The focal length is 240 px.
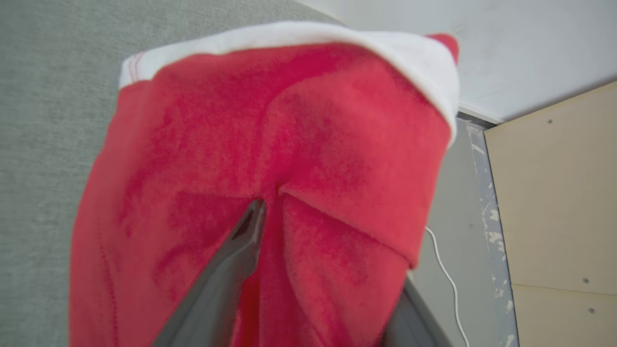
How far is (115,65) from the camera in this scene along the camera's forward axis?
0.142m

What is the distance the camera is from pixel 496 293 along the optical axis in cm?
80.6

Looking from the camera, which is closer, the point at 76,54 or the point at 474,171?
the point at 76,54

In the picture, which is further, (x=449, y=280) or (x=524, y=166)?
(x=524, y=166)

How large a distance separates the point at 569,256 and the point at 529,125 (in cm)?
47.7

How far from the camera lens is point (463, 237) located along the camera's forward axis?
0.803 metres

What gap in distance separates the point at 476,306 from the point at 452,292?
127 millimetres

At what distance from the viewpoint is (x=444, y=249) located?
753mm

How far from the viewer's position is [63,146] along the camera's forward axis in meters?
0.121

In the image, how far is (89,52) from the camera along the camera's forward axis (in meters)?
0.137

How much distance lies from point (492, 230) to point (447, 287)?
0.342 metres

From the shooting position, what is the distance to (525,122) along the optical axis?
87.7 cm

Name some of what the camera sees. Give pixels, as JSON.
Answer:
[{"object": "white band", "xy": [283, 36]}, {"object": "white cable", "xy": [446, 274]}]

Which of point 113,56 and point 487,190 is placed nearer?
point 113,56

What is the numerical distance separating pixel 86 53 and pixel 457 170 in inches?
39.78

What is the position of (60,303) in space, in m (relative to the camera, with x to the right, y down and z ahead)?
(-0.119, 0.063, 0.108)

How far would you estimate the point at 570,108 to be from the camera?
2.477ft

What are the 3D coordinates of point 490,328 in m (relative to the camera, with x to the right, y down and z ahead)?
(0.615, 0.521, 0.759)
